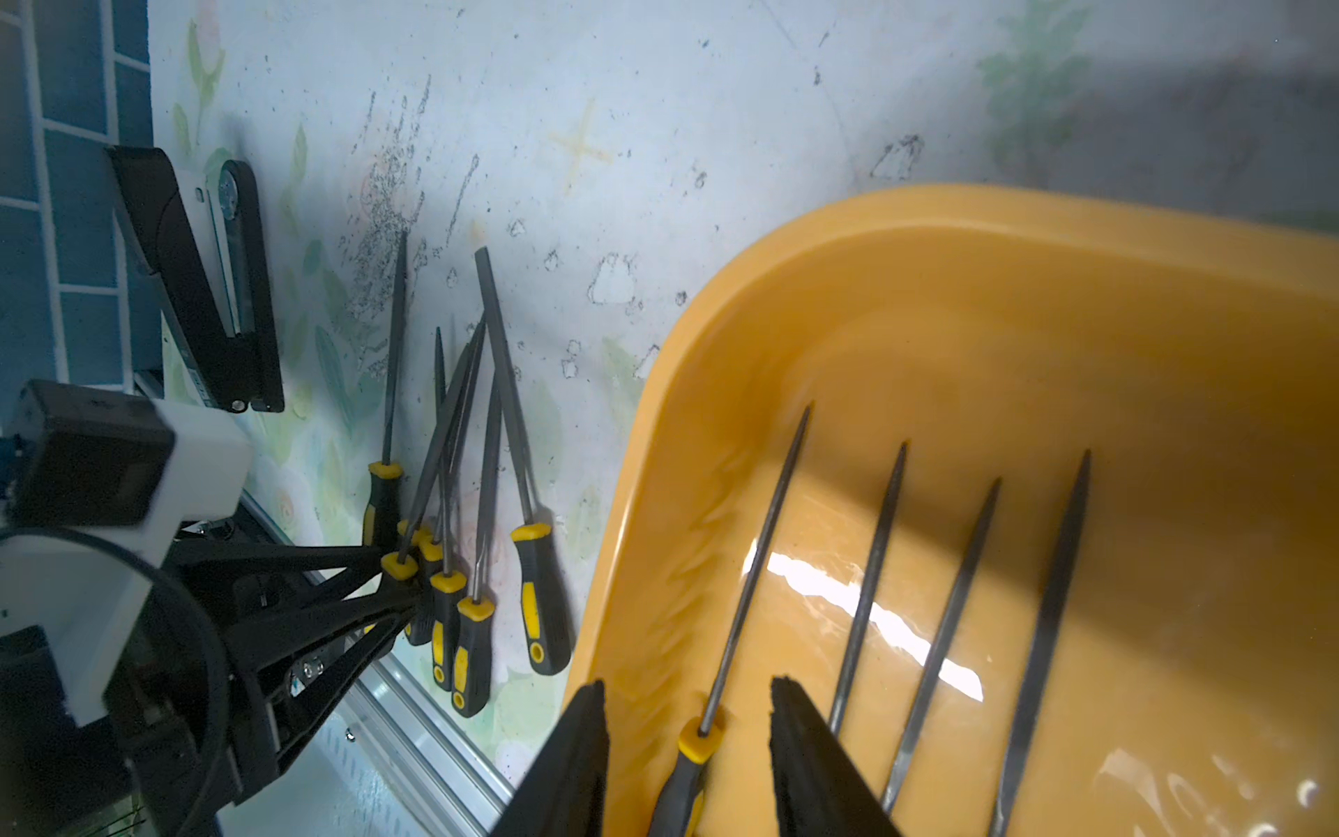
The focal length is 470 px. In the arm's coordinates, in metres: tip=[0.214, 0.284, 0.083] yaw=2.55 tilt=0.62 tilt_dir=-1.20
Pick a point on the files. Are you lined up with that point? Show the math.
Files: at (941, 642)
Where the gripper would land if lowered vertically: (786, 575)
Offset right in the picture ≈ 0.045 m
Offset up in the picture ≈ -0.008 m
Picture right, in the arm's axes = (cos(yaw), sin(yaw)) = (cos(2.55), sin(2.55)) = (-0.830, 0.558)
Picture up, in the arm's axes = (-sin(yaw), cos(yaw)) = (-0.558, -0.830)
Move = offset right × picture right + offset up × picture up = 0.045 × (-0.830, 0.558) + (-0.008) × (-0.558, -0.830) = (-0.033, 0.032) m
Target = tip + move = (0.214, 0.284) + (-0.033, 0.032) = (0.181, 0.316) m
Length of the move = √((-0.033)² + 0.032²) = 0.046 m
Lined up (within 0.02 m)? 0.046 ≥ 0.02, so no
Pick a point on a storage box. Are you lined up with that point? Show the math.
Storage box: at (941, 217)
Where the gripper would land if lowered vertically: (786, 575)
Offset right in the picture ≈ 0.041 m
Offset up in the picture ≈ 0.084 m
Picture right, in the arm's axes = (cos(yaw), sin(yaw)) = (cos(2.55), sin(2.55)) = (-0.830, 0.558)
Picture up, in the arm's axes = (-sin(yaw), cos(yaw)) = (-0.558, -0.830)
Move = offset right × picture right + offset up × picture up = 0.041 × (-0.830, 0.558) + 0.084 × (-0.558, -0.830) = (-0.081, -0.047) m
Target = tip + move = (0.214, 0.284) + (-0.081, -0.047) = (0.133, 0.237) m
Length of the move = √((-0.081)² + (-0.047)²) = 0.094 m
Lined up (within 0.02 m)? 0.094 ≥ 0.02, so no
